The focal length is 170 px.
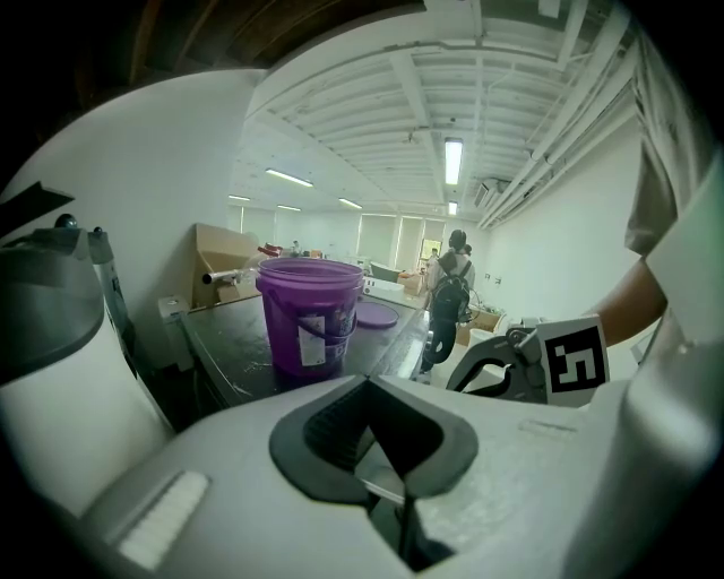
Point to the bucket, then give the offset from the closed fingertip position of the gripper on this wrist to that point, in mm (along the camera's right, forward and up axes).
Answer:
(308,317), offset (-75, 92, 22)

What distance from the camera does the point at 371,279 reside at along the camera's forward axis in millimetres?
3451

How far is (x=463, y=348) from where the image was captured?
236.3 centimetres

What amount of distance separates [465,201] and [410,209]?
149.4cm

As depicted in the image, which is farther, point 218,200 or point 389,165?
point 389,165

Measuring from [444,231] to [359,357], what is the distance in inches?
199.83

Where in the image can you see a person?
(449, 297)

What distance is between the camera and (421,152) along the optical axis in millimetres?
2024

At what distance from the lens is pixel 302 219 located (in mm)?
4790

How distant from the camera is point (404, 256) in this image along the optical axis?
15.828 feet

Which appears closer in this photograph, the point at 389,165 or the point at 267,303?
the point at 267,303

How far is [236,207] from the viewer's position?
4412 mm

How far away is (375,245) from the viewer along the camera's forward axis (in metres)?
4.886

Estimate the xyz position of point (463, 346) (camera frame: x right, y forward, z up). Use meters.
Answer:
(1.596, 2.433, -0.887)

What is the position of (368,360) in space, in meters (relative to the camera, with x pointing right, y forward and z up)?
(0.009, 0.308, -0.130)

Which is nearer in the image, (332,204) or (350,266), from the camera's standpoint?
(350,266)

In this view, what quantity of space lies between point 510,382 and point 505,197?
3328mm

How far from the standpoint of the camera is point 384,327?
1.463 feet

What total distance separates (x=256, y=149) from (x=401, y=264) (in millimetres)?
4372
